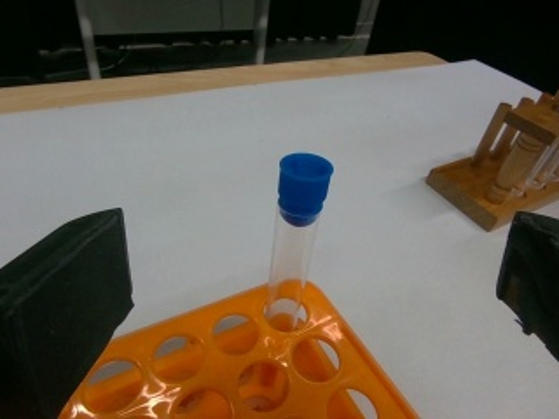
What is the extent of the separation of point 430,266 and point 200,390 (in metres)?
0.182

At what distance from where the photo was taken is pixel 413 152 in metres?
0.365

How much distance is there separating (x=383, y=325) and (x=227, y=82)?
366mm

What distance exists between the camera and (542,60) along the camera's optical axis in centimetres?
97.1

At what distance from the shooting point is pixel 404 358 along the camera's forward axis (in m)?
0.201

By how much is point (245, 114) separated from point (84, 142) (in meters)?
0.149

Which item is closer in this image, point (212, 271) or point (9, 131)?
point (212, 271)

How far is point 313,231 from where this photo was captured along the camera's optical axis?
0.129 metres

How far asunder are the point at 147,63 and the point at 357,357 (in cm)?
206.8

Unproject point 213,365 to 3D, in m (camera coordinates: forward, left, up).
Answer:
(0.135, 0.023, -0.056)

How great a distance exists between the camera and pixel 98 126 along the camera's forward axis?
32.9cm

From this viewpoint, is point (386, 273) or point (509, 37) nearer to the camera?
point (386, 273)

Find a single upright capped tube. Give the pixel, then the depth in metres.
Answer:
(297, 236), 0.127 metres

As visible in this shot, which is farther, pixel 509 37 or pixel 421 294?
pixel 509 37

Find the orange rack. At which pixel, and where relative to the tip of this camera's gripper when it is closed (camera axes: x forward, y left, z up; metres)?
(257,367), offset (0.026, 0.017, -0.051)

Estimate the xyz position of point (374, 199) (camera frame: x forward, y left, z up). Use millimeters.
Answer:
(301, -75, 8)

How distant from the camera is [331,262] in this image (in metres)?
0.246

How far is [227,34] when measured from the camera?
2195 mm

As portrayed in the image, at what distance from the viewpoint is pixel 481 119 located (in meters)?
0.442
